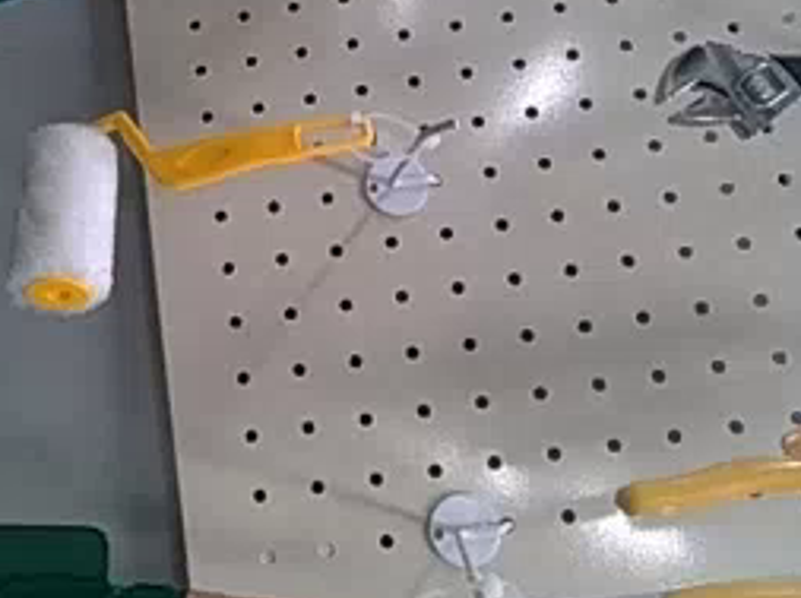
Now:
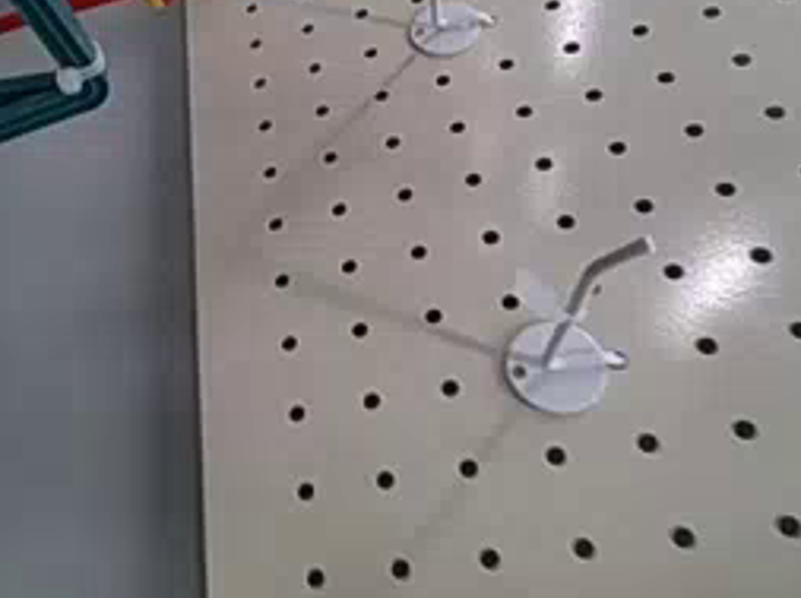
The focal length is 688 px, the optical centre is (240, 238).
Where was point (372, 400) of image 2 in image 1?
[273, 206]
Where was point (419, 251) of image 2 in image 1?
[310, 98]
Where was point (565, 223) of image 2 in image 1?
[413, 82]
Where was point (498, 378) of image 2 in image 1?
[359, 192]
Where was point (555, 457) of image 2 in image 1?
[391, 242]
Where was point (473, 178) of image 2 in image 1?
[352, 42]
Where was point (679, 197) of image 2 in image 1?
[489, 68]
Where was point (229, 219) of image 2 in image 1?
[162, 64]
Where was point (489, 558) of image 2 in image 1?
[345, 304]
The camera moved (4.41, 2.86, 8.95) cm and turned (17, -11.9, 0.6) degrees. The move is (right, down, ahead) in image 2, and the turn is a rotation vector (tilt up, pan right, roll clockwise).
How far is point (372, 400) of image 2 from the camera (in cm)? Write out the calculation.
Match in image 1: (273, 206)
Lens distortion: small
With the camera's turn undone = (273, 206) rotated by (-17, 11.9, -0.6) degrees = (425, 416)
Shift in x = 425 - 372 = 53 px
Pixels from centre = 425 - 240 = 185 px
Depth = (focal length * move right - pixels from centre * move ahead) / shift = (688 * 4.41 - 185 * 8.95) / 53 = (3034.08 - 1655.75) / 53 = 1378.33 / 53 = 26.0 cm
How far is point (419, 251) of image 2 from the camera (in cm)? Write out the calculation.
Match in image 1: (310, 98)
Lens distortion: small
With the camera's turn undone = (310, 98) rotated by (-17, 11.9, -0.6) degrees = (458, 302)
Shift in y = 302 - 251 = 51 px
Pixels from centre = 302 - 238 = 64 px
Depth = (focal length * move down - pixels from centre * move ahead) / shift = (688 * 2.86 - 64 * 8.95) / 51 = (1967.68 - 572.8) / 51 = 1394.88 / 51 = 27.4 cm
